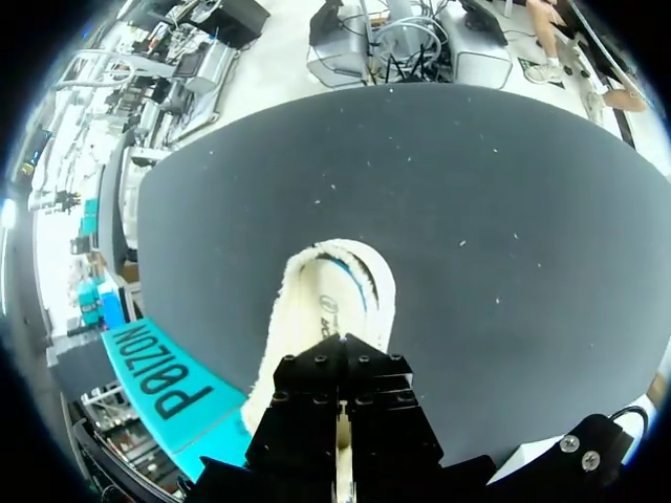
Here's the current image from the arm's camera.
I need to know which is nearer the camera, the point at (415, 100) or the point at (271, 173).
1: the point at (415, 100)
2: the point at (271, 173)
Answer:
1
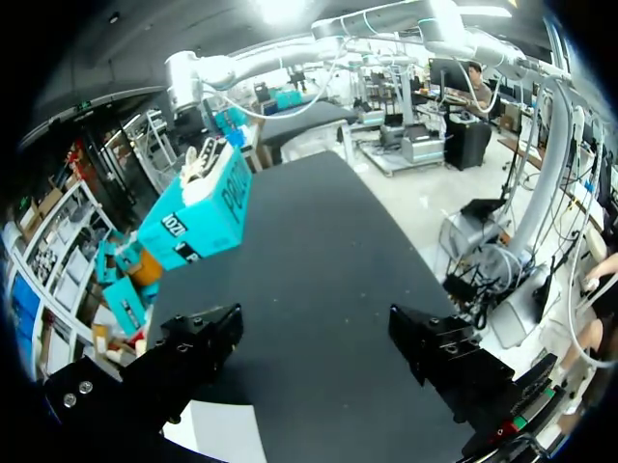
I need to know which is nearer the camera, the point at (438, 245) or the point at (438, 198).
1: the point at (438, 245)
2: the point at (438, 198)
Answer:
1
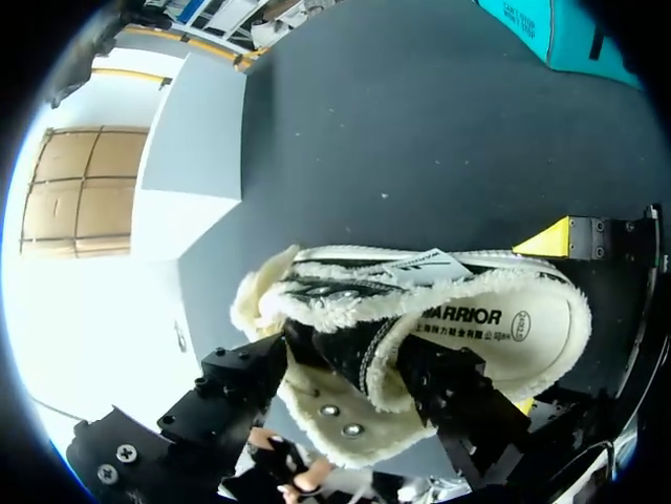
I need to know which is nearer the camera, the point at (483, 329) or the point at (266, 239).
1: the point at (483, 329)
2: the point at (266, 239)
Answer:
1
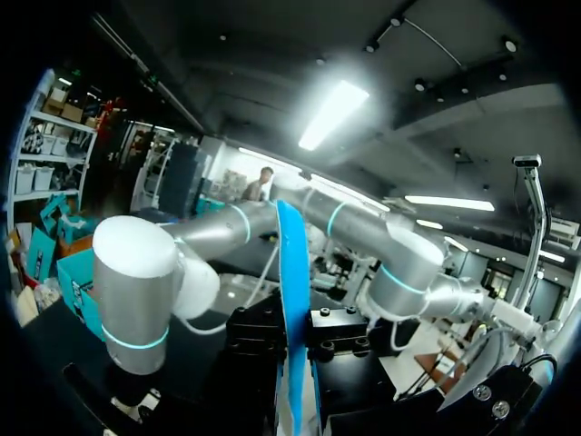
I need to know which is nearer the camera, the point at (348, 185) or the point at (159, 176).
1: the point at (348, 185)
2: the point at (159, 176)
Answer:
2
